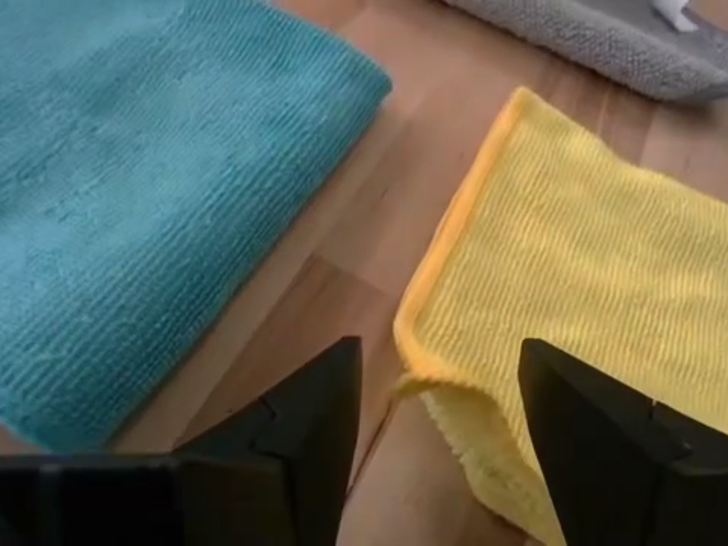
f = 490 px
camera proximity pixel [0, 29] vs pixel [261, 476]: pixel [261, 476]
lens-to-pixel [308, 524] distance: 0.064 m
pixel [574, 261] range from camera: 0.155 m
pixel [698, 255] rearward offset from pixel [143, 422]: 0.046 m
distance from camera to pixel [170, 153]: 0.139 m
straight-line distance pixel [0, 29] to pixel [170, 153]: 0.069 m
